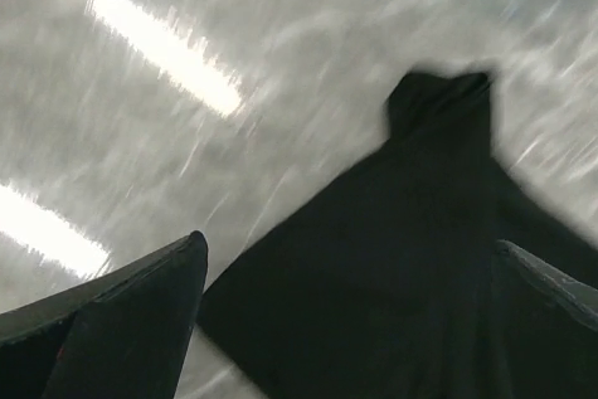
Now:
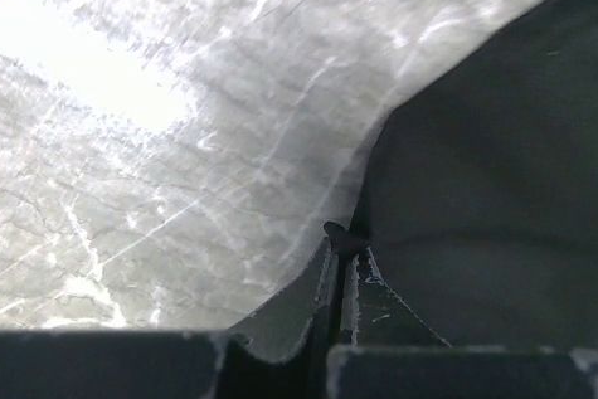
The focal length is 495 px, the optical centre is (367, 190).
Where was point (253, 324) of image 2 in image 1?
on the gripper
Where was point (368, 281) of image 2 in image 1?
on the gripper
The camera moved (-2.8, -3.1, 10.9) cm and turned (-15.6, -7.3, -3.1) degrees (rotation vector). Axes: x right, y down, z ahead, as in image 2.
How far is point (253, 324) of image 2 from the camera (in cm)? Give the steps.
Same point in image 1: it moves with the camera, so can't triangulate
Depth ≈ 8.3 cm
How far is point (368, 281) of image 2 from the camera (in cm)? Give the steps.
Same point in image 1: it moves with the camera, so can't triangulate
Depth ≈ 10.7 cm
